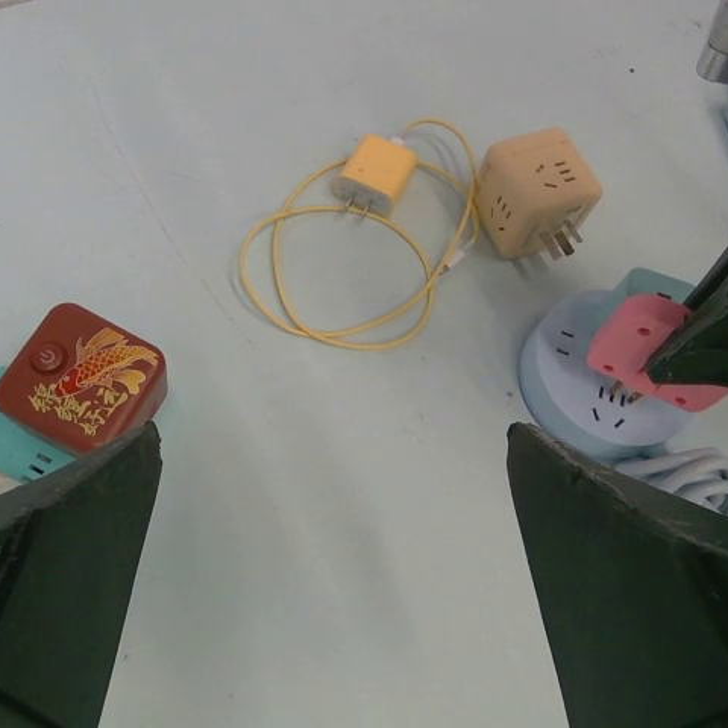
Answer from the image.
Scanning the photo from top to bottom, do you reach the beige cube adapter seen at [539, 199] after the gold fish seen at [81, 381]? no
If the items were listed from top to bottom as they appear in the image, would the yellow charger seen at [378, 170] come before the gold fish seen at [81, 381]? yes
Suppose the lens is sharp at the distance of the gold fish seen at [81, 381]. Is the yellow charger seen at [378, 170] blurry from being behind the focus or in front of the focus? behind the focus
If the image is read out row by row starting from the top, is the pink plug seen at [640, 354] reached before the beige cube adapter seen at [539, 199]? no
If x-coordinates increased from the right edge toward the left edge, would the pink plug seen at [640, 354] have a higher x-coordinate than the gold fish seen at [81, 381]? no
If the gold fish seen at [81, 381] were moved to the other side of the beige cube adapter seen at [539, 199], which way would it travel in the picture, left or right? right
